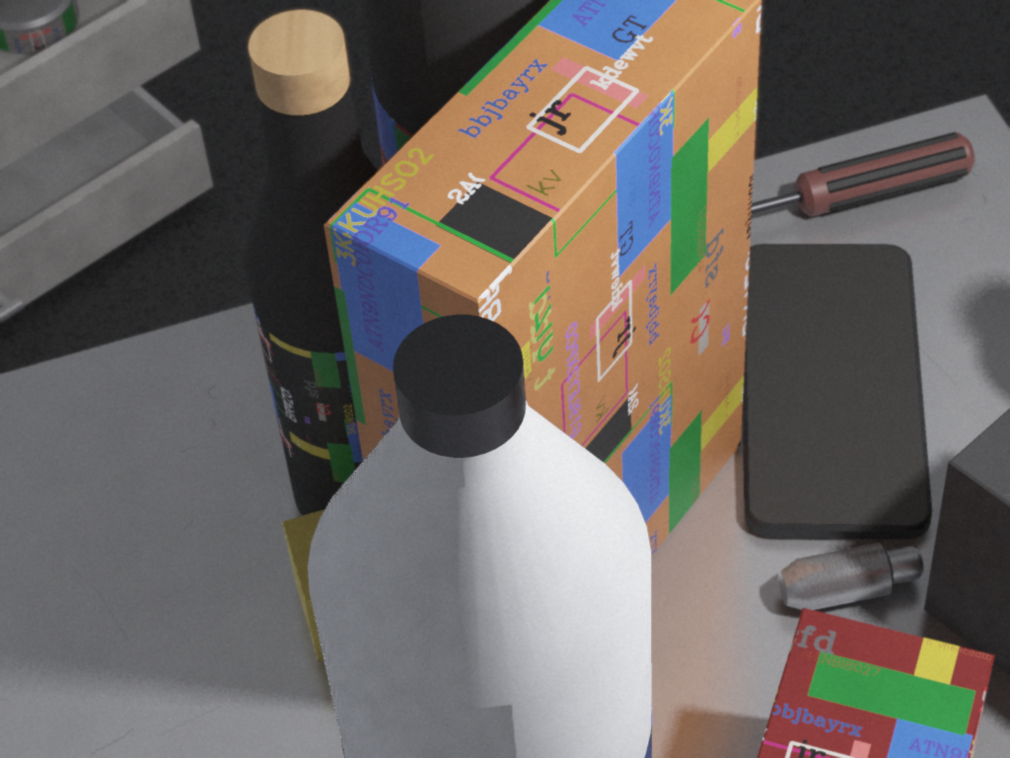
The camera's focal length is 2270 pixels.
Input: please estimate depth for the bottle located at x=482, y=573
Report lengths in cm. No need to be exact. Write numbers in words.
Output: Fifty-four centimetres
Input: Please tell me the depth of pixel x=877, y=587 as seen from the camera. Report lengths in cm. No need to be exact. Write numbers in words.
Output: Eighty-three centimetres
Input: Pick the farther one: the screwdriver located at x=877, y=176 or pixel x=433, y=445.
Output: The screwdriver located at x=877, y=176
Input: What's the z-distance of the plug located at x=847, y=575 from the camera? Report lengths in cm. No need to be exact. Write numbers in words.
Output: Eighty-three centimetres
